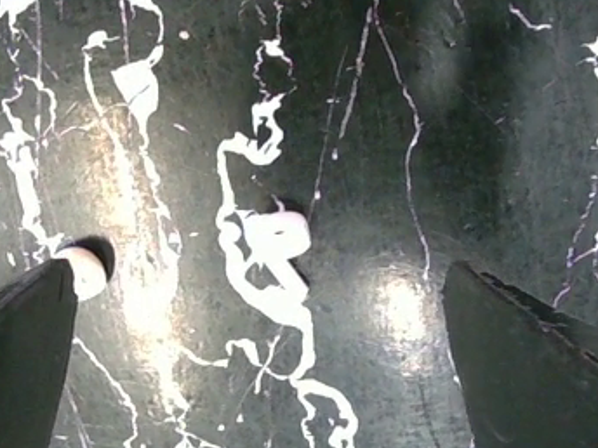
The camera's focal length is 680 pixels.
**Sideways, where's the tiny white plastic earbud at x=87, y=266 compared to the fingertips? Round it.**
From here, 2 in left.

